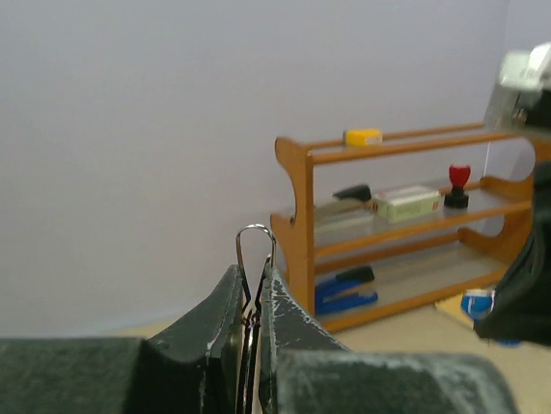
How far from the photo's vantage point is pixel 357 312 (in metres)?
0.638

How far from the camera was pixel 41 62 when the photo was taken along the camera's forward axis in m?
0.523

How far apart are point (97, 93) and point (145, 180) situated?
0.149m

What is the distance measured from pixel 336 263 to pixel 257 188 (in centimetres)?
21.8

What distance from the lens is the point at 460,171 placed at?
65.2cm

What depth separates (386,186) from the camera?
0.775m

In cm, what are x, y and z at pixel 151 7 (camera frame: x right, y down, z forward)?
(-18.2, -29.2, 54.8)

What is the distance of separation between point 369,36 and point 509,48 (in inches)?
12.96

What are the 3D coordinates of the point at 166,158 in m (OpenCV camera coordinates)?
(-0.179, -0.079, 0.617)

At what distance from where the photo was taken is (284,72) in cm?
64.2

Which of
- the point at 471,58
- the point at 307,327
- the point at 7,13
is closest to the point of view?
the point at 307,327

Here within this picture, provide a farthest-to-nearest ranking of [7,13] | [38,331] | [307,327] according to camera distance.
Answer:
[38,331] > [7,13] > [307,327]

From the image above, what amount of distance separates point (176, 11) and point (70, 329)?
549mm

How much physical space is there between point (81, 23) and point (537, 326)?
62.1 centimetres

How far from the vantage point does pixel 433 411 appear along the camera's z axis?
0.029 metres

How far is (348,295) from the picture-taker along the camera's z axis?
0.652 metres

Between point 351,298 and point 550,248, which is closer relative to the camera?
point 550,248

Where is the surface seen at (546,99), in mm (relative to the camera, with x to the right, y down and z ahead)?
(104, -41, 142)

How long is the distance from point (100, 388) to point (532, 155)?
89.4 centimetres

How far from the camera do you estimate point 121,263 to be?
640 millimetres

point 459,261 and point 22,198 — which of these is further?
point 459,261

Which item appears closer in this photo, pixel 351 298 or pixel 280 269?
pixel 351 298

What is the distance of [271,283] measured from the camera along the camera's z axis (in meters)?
0.119
